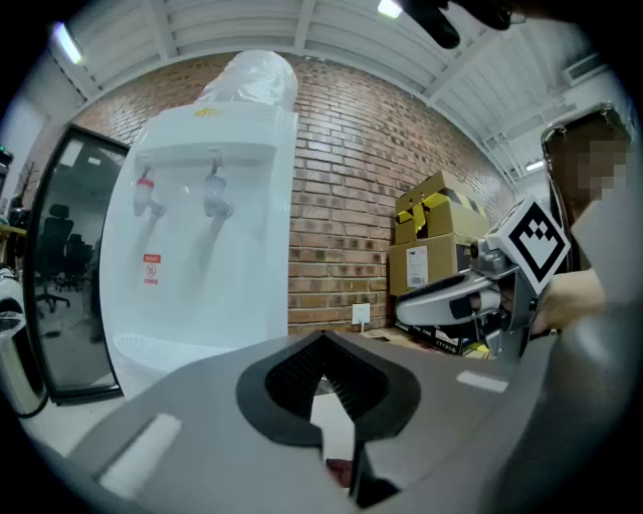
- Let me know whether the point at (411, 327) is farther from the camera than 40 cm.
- Yes.
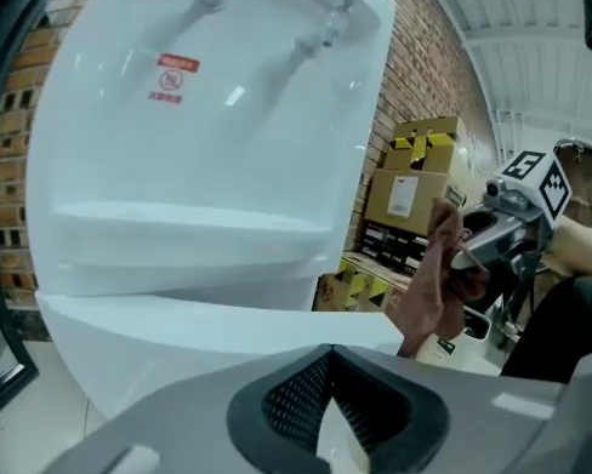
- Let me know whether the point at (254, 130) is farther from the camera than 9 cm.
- Yes.
